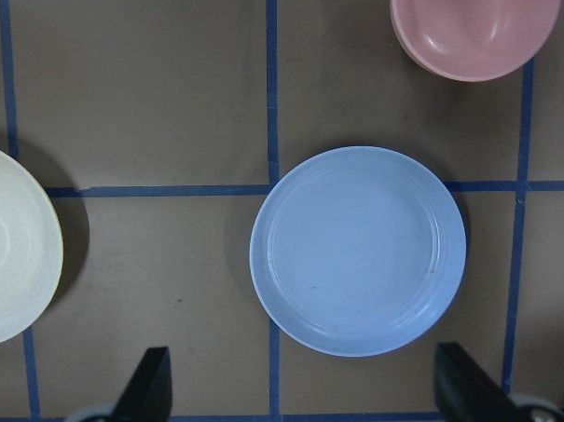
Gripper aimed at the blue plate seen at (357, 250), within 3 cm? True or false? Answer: false
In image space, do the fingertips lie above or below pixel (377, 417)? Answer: The fingertips appear above pixel (377, 417) in the photo.
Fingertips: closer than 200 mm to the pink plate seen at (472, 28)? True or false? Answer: false
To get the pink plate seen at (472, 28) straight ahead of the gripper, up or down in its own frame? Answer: It's up.
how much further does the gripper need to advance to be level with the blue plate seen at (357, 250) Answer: 10.2 in along the approach axis.
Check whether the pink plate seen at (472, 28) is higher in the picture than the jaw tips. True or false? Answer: True.
